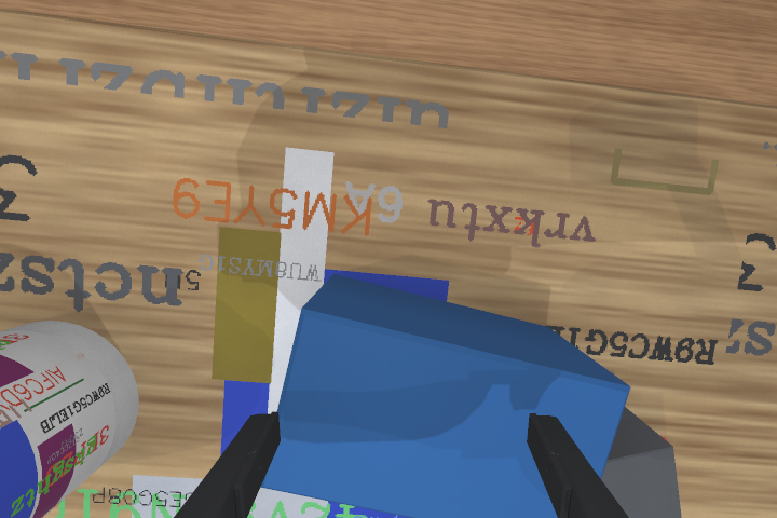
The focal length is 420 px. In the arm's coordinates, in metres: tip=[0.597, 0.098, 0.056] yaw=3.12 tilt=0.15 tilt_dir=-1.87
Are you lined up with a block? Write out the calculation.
Block: at (431, 405)
Where the gripper would land: (403, 407)
Offset right in the picture: about 0.007 m
Offset up in the picture: about 0.000 m
Picture right, in the arm's axes = (cos(yaw), sin(yaw)) = (cos(3.12), sin(3.12)) = (-1.000, 0.022)
Picture up, in the arm's axes = (-sin(yaw), cos(yaw)) = (-0.022, -1.000)
Move = offset right * picture right + offset up * picture up = 0.007 * (-1.000, 0.022) + 0.000 * (-0.022, -1.000) = (-0.007, 0.000) m
Goal = tip + move = (0.597, 0.098) + (-0.007, 0.000) = (0.590, 0.098) m
Length of the move = sqrt((-0.007)^2 + 0.000^2) = 0.007 m
Lined up (within 0.02 m)? 0.007 < 0.02, so yes
